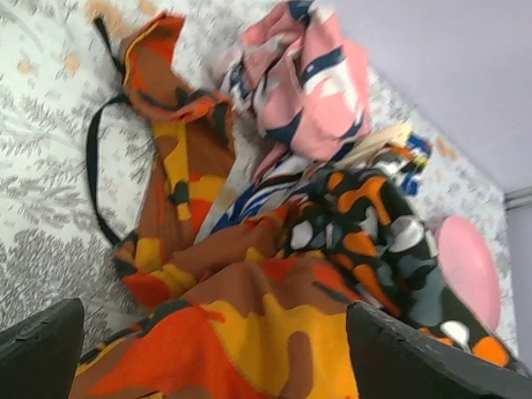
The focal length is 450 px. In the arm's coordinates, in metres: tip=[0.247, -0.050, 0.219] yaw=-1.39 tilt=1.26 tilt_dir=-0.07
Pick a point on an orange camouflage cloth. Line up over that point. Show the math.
Orange camouflage cloth: at (239, 362)
Where the gripper would land: (30, 350)
Gap right in the image ~ 0.086 m
Gap up in the image ~ -0.009 m
Image right, in the arm's axes = (cos(yaw), sin(yaw)) = (cos(-1.39), sin(-1.39)) = (0.180, -0.984)
Image up, in the arm's axes = (-sin(yaw), cos(yaw)) = (0.984, 0.180)
Move = gap right * image right + gap up * image up = 0.086 * (0.180, -0.984) + (-0.009) * (0.984, 0.180) = (0.007, -0.086) m
New position = tip + move = (0.247, -0.050) + (0.007, -0.086) = (0.254, -0.136) m
Length of the move = sqrt(0.007**2 + (-0.086)**2) = 0.086 m
Lined up before the move (within 0.02 m)? 0.086 >= 0.02, so no
